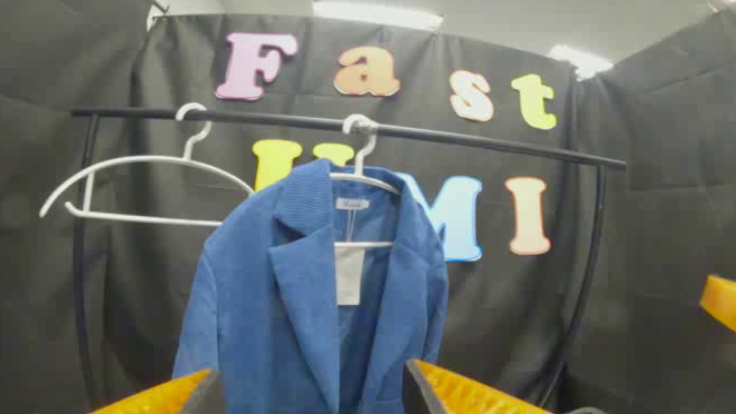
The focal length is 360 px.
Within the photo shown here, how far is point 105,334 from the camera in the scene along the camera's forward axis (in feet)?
2.903

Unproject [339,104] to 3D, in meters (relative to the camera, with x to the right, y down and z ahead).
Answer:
(-0.100, -0.437, 1.273)

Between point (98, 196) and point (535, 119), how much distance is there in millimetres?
1709

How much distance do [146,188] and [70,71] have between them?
0.534 m

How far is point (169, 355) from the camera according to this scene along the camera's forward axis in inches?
37.58

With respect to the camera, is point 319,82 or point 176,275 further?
point 319,82

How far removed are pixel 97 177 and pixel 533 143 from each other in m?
1.650

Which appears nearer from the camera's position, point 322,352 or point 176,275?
point 322,352

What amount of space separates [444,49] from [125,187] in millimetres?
1402

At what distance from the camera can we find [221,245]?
329 millimetres

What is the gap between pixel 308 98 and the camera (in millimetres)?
1255

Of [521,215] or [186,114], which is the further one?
[521,215]

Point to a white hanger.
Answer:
(359,160)

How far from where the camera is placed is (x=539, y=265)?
126.3 centimetres

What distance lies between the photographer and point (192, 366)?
0.960ft

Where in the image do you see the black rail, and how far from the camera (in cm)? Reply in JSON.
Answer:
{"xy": [461, 137], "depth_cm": 49.6}

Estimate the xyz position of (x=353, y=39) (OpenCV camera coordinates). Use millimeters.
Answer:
(-34, -772, 1300)

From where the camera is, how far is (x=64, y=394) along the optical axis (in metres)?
0.637

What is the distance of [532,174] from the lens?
1303mm
